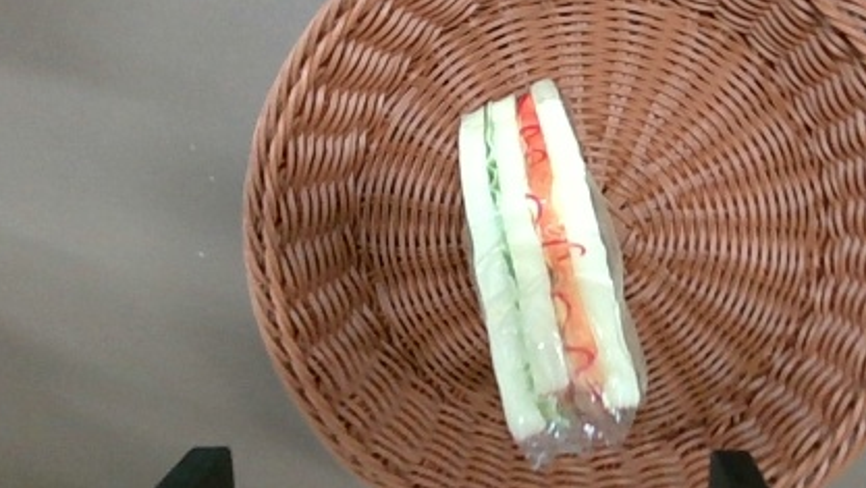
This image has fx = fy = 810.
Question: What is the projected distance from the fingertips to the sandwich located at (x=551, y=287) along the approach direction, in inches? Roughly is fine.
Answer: 5 in.

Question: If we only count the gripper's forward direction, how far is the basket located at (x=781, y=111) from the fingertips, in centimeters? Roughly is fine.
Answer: Around 22 cm forward.

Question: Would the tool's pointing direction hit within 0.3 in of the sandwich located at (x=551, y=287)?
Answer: no

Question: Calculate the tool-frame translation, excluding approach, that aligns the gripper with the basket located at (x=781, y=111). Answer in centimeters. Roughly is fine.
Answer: Move 13 cm to the right and 6 cm up.

